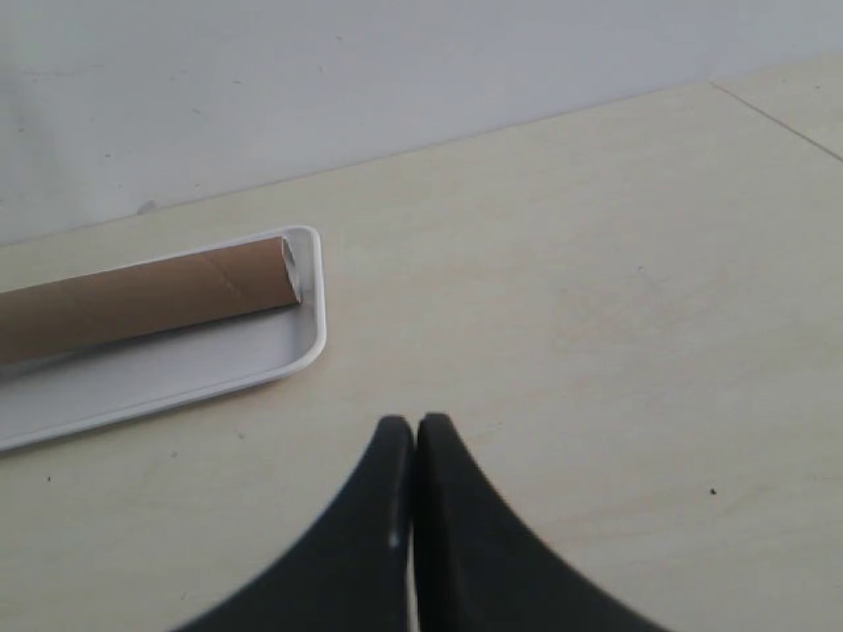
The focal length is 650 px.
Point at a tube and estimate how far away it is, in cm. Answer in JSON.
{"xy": [145, 296], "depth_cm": 44.7}
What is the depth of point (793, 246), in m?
0.445
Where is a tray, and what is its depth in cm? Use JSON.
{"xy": [304, 345], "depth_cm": 44.3}
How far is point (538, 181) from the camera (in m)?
0.594
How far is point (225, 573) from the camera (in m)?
0.319
